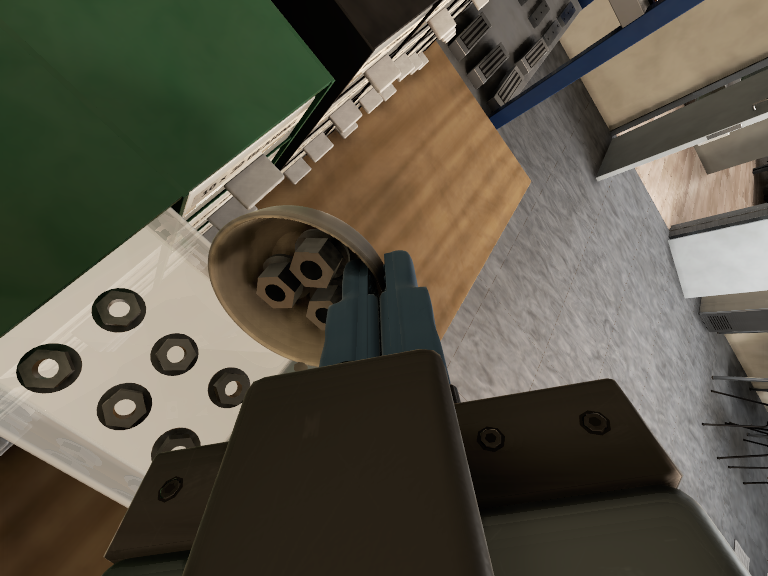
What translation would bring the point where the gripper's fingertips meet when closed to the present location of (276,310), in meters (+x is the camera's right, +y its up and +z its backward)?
(-0.056, -0.014, -0.033)

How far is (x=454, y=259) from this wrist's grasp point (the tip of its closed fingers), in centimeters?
56.9

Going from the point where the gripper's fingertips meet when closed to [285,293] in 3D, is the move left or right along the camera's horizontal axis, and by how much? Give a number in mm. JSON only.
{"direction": "left", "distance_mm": 45}

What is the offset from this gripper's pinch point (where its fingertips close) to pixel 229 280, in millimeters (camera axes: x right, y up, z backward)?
(-72, 1, -14)

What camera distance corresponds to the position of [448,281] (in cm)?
69.1

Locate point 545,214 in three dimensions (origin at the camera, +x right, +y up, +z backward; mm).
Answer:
(1114, 507, -2534)

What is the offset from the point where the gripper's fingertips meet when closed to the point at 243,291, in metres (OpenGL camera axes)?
(-0.069, -0.004, -0.023)

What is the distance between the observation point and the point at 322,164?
0.577m

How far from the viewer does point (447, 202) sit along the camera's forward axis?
2.364 feet

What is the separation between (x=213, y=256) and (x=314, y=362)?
69 mm

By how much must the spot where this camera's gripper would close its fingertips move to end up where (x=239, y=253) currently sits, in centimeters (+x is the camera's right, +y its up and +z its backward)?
(-6.6, 1.3, -1.2)

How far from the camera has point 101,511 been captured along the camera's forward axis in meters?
0.375

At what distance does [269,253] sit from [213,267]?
0.026 m

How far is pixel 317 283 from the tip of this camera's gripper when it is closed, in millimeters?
29

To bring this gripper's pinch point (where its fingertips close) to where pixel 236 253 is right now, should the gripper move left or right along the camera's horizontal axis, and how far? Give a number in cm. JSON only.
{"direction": "left", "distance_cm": 6.7}

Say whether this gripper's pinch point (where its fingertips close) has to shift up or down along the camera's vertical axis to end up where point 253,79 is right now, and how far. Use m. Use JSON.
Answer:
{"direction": "up", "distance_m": 0.116}

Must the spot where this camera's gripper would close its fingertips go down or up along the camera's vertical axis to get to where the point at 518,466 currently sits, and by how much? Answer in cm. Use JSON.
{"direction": "down", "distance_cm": 3.2}

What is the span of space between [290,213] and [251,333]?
0.250 feet

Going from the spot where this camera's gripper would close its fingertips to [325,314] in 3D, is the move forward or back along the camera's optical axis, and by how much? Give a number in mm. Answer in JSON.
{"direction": "forward", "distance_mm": 22}

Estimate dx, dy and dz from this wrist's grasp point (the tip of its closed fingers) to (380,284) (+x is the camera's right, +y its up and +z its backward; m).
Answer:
(-0.001, -0.001, 0.015)
